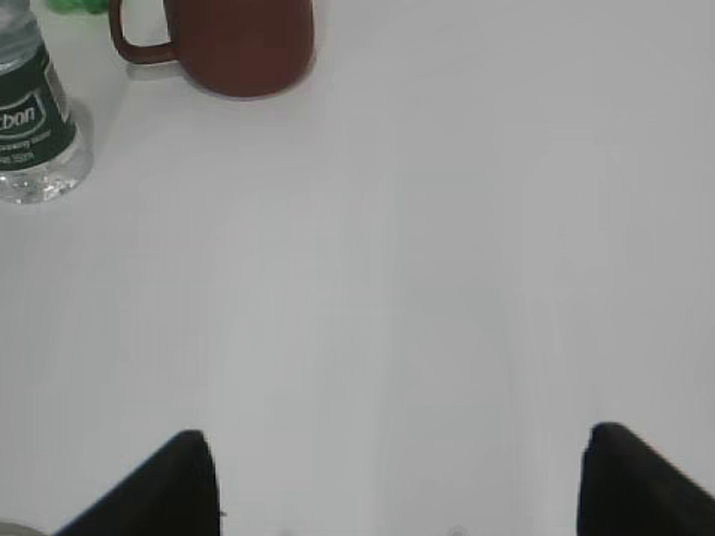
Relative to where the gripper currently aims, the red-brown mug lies 0.082 m to the left and 0.047 m up.
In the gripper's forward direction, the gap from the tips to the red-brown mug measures 0.339 m.
